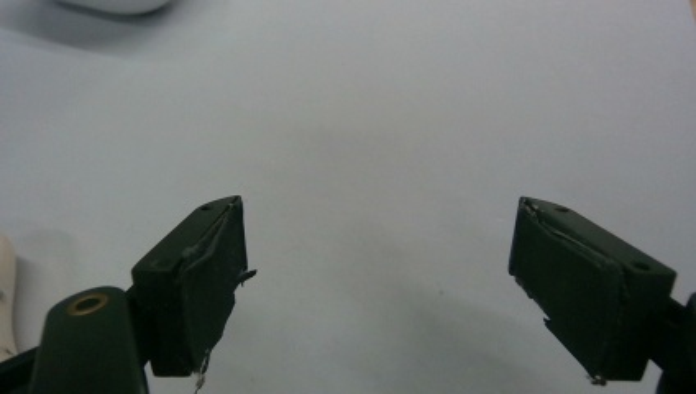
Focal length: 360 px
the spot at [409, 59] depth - 21 centimeters
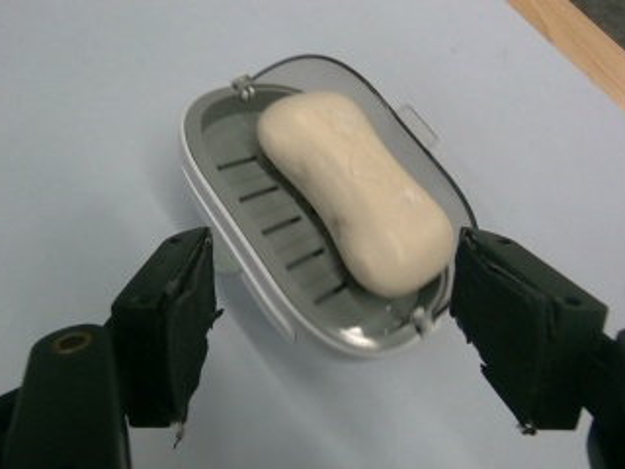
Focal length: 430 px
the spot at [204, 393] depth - 18 centimeters
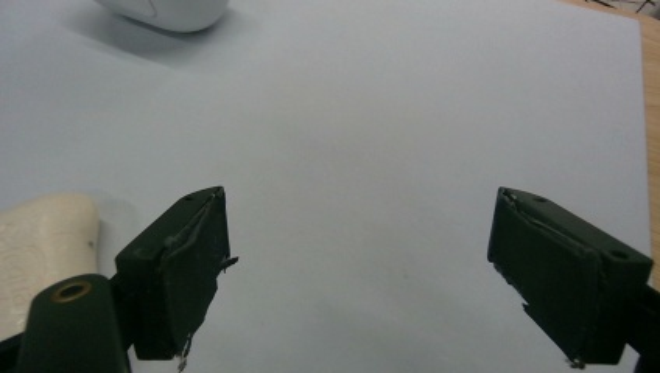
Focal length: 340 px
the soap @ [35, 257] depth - 14 centimeters
